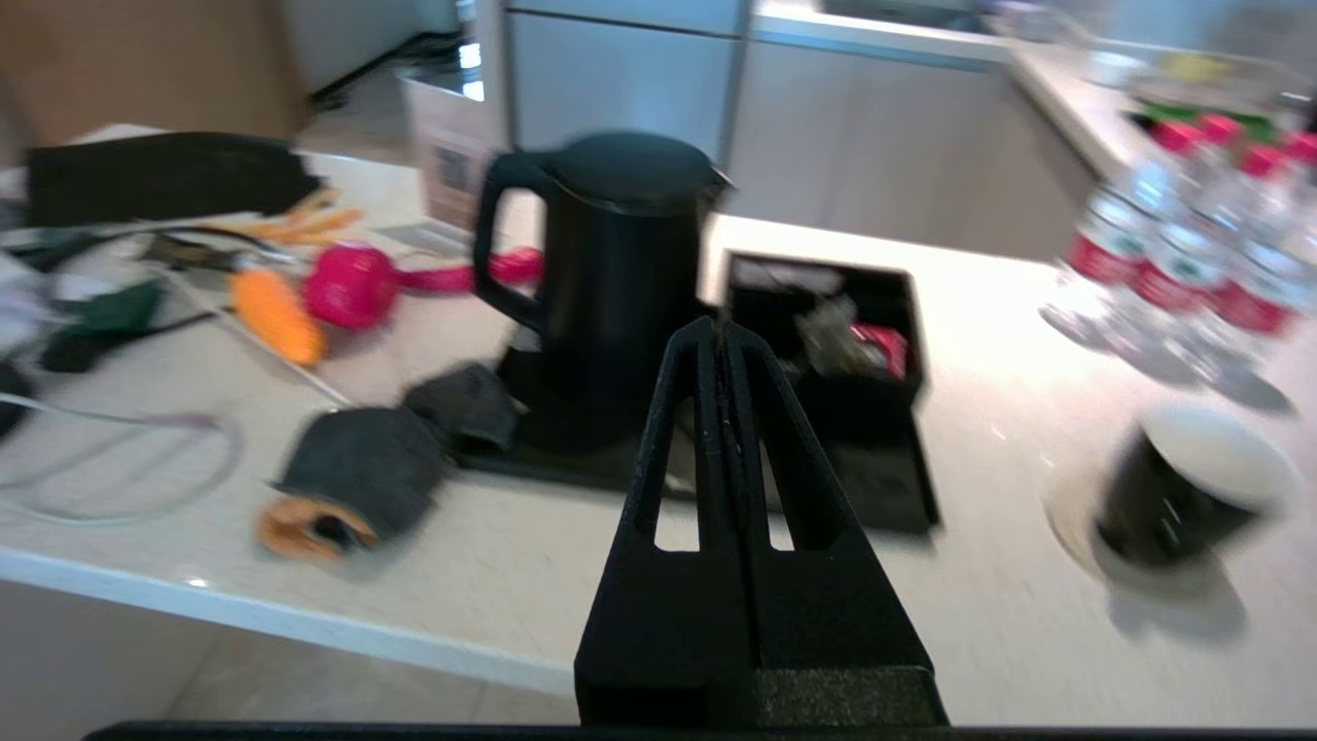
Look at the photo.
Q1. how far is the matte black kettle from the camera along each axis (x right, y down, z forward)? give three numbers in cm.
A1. (-2.2, -13.2, 45.5)

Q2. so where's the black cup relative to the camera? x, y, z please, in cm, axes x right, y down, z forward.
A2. (36.7, 6.5, 44.5)

